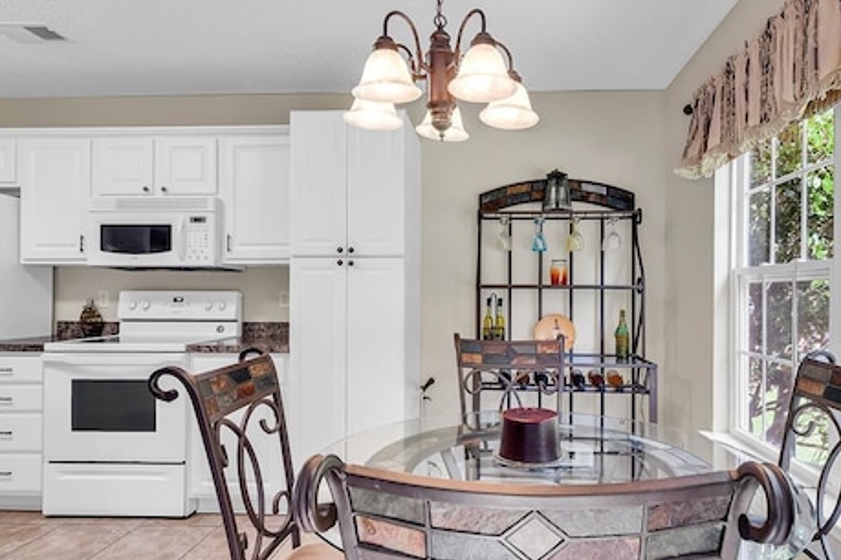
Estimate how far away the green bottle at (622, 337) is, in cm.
357.8
